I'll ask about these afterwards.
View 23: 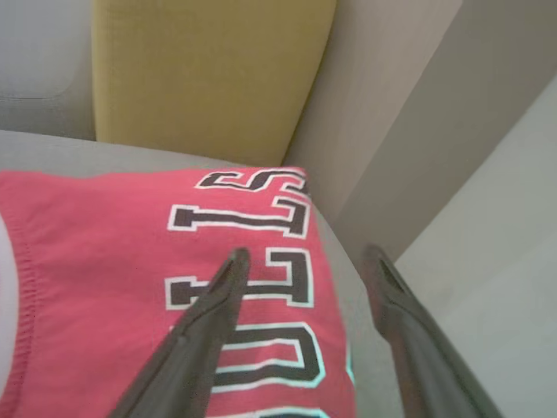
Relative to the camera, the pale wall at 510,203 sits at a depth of 0.425 m.
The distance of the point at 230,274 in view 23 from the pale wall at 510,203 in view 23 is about 0.511 m.
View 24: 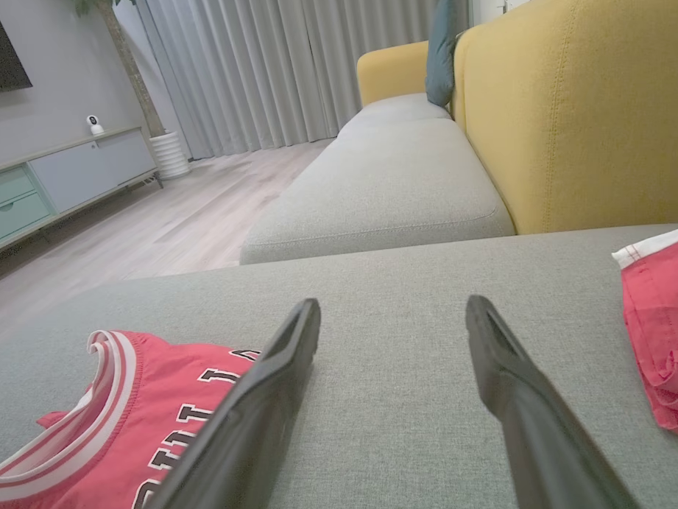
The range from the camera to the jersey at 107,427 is 0.279 m.
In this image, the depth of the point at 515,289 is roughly 0.345 m.
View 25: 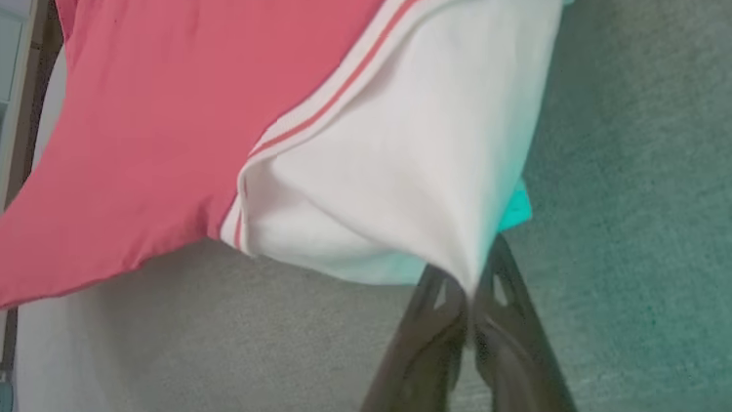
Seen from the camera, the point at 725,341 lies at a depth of 0.097 m.
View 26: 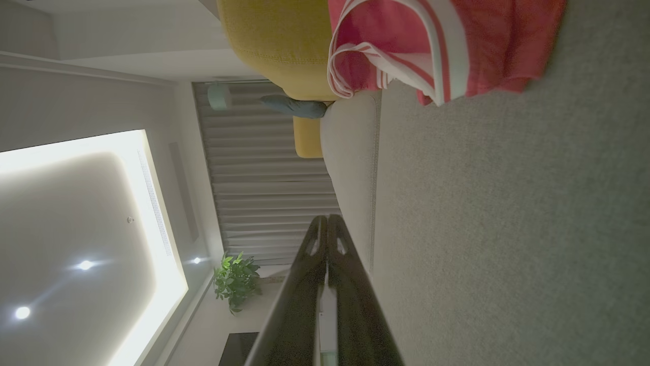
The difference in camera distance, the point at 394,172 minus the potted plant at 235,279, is -3.230 m.
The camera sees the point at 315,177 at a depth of 3.994 m.
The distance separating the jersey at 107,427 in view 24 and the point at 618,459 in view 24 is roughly 0.351 m.
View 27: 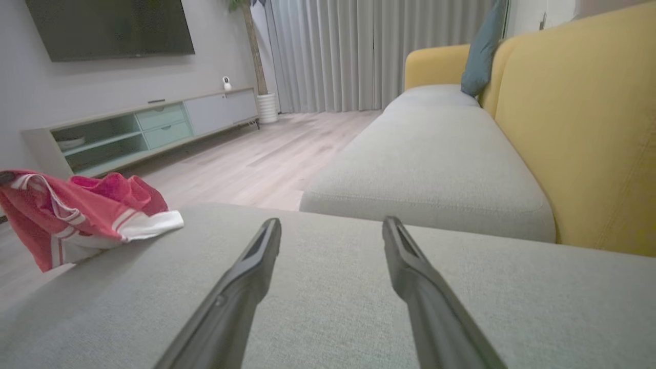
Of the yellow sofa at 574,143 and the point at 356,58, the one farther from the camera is the point at 356,58.
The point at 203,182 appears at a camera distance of 1.729 m.
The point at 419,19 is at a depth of 2.937 m.
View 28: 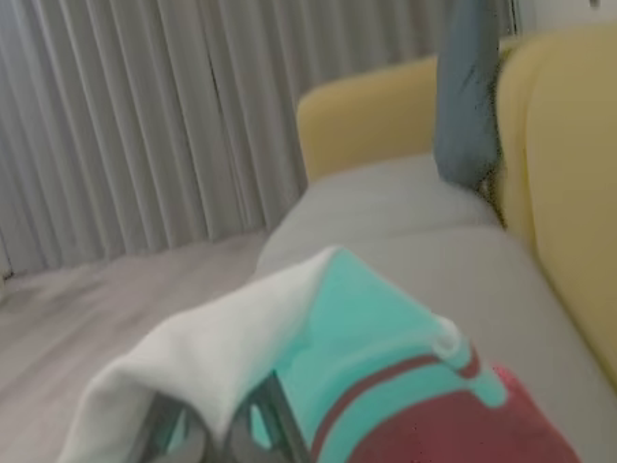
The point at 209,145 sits 3.700 m from the camera.
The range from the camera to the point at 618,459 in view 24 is 0.187 m.
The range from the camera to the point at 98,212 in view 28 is 3.837 m.
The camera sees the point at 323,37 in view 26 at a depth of 0.476 m.
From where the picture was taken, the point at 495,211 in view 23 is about 0.445 m away.
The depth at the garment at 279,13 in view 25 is 0.196 m.
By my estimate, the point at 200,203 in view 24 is 2.511 m from the camera.
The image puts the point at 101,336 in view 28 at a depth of 2.396 m.
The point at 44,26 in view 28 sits 3.626 m from the camera.
